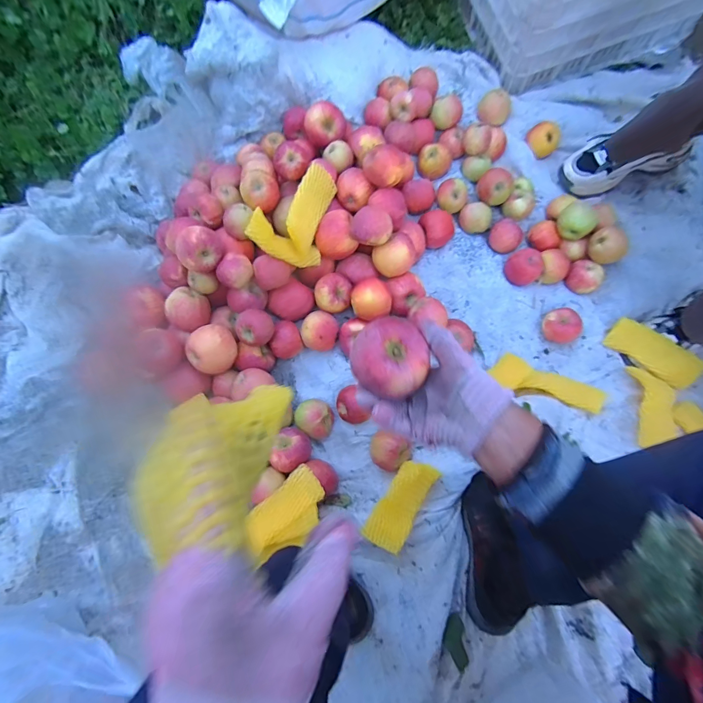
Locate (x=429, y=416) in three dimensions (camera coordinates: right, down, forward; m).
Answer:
(0.073, 0.061, 0.369)

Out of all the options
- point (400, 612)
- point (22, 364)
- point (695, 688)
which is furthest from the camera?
point (22, 364)

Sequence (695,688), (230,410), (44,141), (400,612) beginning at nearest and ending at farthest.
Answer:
1. (230,410)
2. (695,688)
3. (400,612)
4. (44,141)

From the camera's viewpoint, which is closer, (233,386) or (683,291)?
(233,386)

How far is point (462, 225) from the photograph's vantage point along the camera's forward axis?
81.5cm

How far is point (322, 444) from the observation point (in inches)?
28.80

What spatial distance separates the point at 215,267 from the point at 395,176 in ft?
1.130

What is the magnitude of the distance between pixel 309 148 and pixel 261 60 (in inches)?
7.06

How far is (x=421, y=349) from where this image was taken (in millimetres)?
366

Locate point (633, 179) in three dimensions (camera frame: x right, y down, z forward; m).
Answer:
(0.637, -0.389, 0.889)

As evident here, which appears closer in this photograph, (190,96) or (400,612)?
(400,612)

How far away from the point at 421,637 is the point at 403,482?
9.47 inches

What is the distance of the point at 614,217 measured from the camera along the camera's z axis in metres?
0.798

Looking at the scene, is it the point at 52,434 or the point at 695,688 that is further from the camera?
the point at 52,434

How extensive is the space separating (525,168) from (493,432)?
2.541ft

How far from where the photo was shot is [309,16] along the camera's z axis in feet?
2.484

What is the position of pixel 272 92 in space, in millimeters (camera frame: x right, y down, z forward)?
(-159, -518, 789)

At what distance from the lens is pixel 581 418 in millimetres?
644

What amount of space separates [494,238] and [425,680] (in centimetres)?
78.1

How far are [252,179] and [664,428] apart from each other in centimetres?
82.3

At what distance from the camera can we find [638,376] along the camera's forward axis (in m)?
0.711

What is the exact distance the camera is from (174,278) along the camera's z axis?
0.685 m

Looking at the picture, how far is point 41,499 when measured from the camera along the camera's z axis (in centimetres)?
66.8
